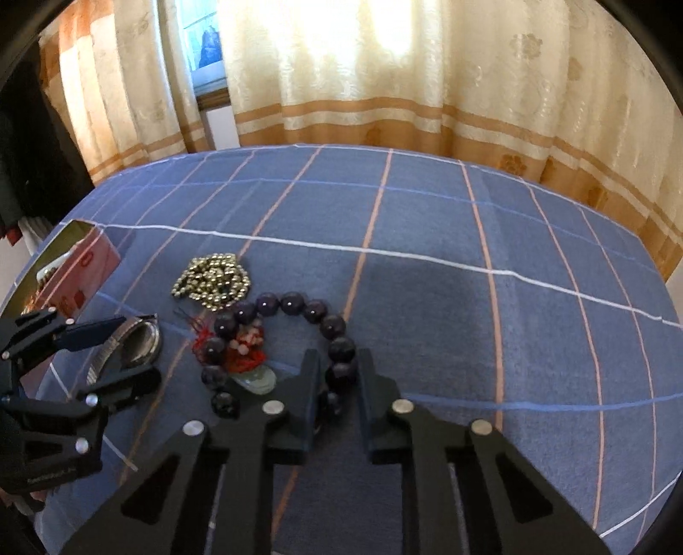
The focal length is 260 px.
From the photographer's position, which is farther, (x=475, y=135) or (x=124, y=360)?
(x=475, y=135)

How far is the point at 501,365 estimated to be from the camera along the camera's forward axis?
11.6 centimetres

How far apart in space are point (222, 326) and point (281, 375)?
0.129ft

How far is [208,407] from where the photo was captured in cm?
11.5

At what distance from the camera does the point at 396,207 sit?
8.25 inches

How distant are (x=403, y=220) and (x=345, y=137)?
493 millimetres

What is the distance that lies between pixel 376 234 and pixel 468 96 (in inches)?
21.25

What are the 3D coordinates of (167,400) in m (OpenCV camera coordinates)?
(-0.093, 0.061, 0.117)

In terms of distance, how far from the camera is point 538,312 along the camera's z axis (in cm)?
13.3

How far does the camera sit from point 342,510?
81mm

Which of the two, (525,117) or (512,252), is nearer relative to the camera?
(512,252)

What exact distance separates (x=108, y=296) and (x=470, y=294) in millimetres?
289

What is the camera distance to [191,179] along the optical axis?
11.50 inches

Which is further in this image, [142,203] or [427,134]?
[427,134]

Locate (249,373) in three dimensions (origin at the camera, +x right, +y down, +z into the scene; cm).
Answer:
(-4.0, 4.0, 11.8)

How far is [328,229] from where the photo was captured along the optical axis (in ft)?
0.644

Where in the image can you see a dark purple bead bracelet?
(295, 337)

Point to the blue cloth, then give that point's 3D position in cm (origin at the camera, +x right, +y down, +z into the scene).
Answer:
(470, 325), at (7.8, 1.9, 13.4)

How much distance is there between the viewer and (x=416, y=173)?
0.248 metres
